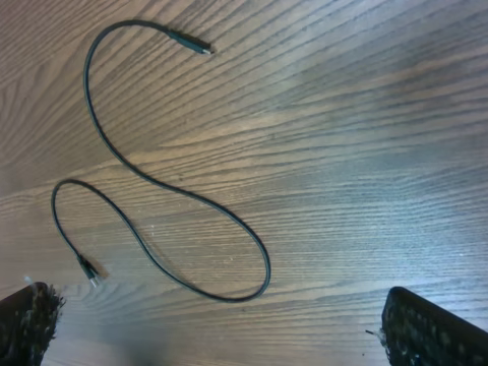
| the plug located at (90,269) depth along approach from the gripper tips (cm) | 29.6 |
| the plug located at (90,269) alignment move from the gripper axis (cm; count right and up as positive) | (-19.0, -23.3) |
